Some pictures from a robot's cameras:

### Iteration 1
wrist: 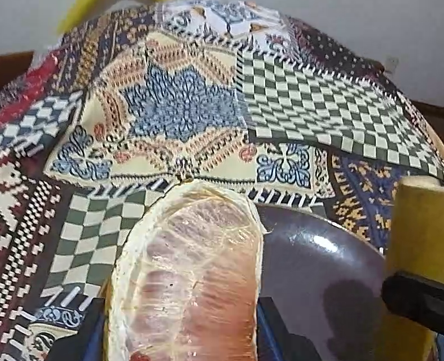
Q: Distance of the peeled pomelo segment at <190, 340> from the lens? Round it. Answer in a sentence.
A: That's 0.09 meters.
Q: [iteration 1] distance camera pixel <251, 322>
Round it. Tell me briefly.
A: Approximately 0.10 meters.
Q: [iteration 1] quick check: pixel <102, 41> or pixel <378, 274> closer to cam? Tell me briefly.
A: Pixel <378, 274>, by the look of it.

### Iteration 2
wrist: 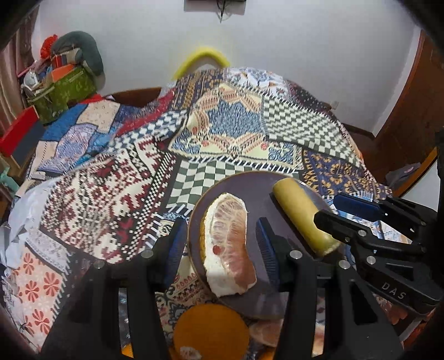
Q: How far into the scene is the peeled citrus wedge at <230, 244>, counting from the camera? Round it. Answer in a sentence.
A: It's 0.16 meters away.
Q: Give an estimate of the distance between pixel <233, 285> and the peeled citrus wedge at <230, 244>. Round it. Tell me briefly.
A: Just about 0.04 meters.
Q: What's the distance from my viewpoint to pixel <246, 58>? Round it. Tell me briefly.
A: 1.05 meters, roughly.
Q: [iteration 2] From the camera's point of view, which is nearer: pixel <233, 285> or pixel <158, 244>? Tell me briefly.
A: Looks like pixel <158, 244>.
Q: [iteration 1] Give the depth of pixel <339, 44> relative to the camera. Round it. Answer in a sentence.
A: Its depth is about 0.53 meters.
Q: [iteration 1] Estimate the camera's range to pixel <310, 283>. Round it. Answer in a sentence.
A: I'd estimate 0.20 meters.
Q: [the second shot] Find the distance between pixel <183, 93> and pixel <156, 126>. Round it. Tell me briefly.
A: Roughly 0.16 meters.
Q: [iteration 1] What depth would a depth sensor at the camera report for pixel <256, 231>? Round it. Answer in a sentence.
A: I'd say 0.13 meters.
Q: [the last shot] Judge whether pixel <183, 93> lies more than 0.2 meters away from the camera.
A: yep
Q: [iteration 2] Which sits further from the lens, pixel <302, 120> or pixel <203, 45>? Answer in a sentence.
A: That's pixel <203, 45>.
